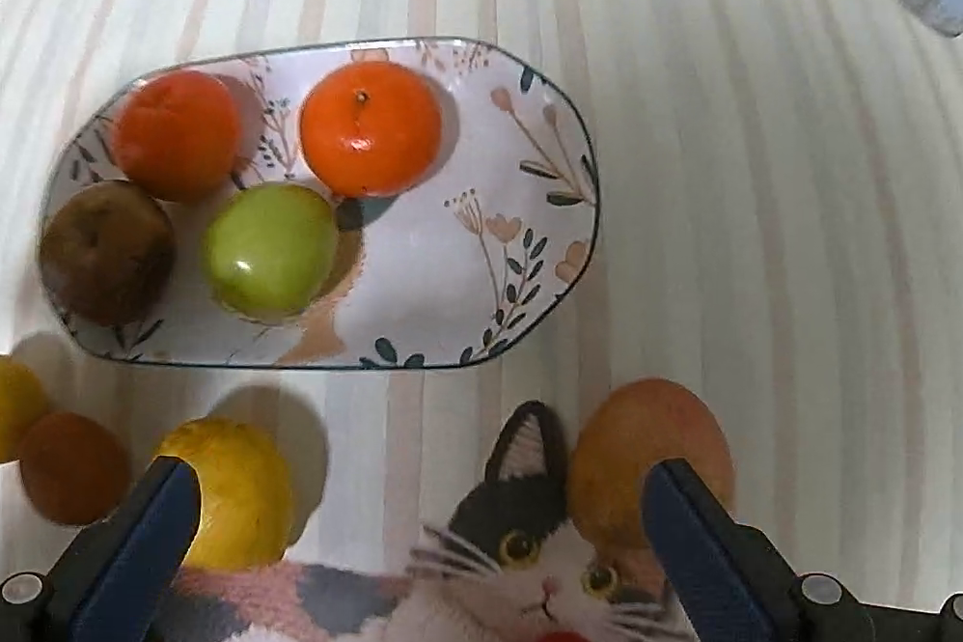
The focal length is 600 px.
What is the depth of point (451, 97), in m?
0.281
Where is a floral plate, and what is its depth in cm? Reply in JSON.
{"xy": [452, 268], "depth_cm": 26.4}
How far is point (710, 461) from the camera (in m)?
0.188
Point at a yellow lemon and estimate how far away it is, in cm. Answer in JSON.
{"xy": [242, 473], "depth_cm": 20.8}
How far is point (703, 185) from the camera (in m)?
0.269
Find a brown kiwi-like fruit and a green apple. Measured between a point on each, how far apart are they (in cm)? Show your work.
Brown kiwi-like fruit: at (109, 247), depth ≈ 22.7 cm
Green apple: at (269, 251), depth ≈ 22.3 cm
Difference across the image ≈ 7.3 cm
Depth difference = 22.7 − 22.3 = 0.4 cm
Straight-line distance = √(difference across the image² + depth difference²) = √(7.3² + 0.4²) = 7.3 cm
